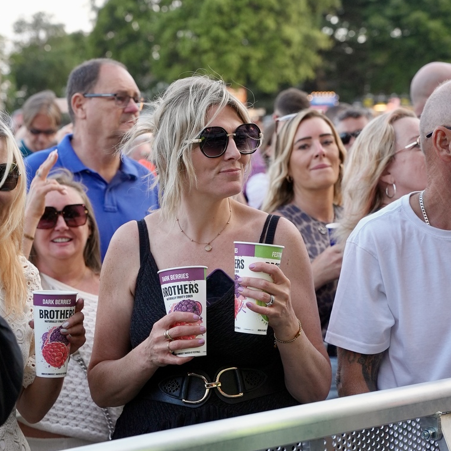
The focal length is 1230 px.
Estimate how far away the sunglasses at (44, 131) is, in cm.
591.0
